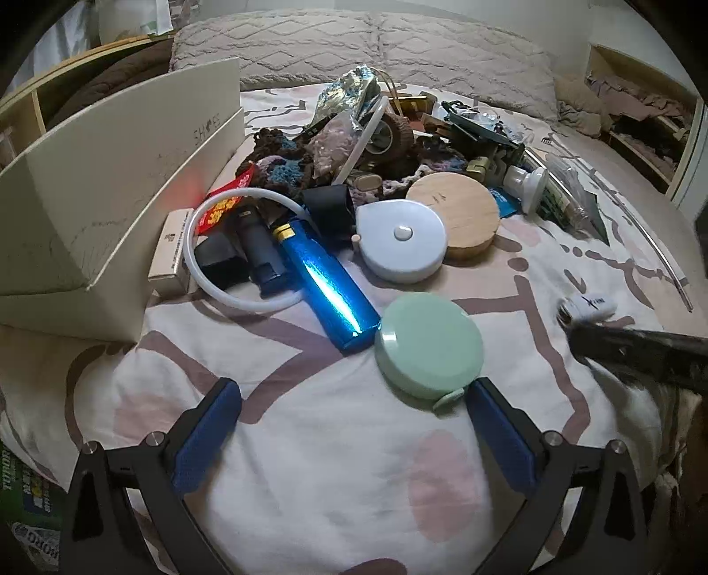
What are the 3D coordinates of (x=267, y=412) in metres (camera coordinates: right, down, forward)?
(-0.031, 0.041, 0.091)

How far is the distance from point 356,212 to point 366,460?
0.122 m

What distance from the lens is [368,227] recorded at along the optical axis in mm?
140

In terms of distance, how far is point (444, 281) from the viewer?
13.8 cm

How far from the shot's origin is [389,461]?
0.266 feet

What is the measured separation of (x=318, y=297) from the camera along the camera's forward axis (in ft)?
0.395

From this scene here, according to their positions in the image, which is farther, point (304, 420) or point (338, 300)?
point (338, 300)

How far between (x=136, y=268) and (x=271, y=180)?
98mm

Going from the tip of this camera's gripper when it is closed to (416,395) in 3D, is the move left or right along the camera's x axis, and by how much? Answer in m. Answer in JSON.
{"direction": "right", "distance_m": 0.025}

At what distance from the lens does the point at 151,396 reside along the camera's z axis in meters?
0.086

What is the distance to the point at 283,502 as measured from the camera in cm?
7.1

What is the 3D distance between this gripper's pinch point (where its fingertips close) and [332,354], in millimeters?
26

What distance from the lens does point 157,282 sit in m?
0.110

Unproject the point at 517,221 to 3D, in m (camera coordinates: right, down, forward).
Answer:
(0.128, -0.061, 0.173)

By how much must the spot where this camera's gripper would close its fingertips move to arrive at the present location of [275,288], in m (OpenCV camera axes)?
(-0.037, -0.042, 0.000)

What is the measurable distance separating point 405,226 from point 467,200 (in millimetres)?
53

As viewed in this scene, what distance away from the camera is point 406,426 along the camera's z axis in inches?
3.51

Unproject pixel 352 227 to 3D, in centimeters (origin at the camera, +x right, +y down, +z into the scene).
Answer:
(0.1, -4.1, 14.3)

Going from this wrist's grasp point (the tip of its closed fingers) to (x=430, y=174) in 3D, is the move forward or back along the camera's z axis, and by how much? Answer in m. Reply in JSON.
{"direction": "forward", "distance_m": 0.037}

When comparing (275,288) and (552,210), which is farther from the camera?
(552,210)

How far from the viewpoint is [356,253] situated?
5.86 inches

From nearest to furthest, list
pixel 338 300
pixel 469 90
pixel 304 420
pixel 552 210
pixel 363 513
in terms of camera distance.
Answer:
pixel 363 513 < pixel 304 420 < pixel 338 300 < pixel 552 210 < pixel 469 90

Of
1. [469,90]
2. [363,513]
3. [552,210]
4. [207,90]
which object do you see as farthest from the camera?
[469,90]

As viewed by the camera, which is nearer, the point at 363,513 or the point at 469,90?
the point at 363,513

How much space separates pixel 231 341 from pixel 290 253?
5.2 centimetres

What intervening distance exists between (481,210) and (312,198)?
0.337 ft

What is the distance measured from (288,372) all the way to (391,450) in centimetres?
4.9
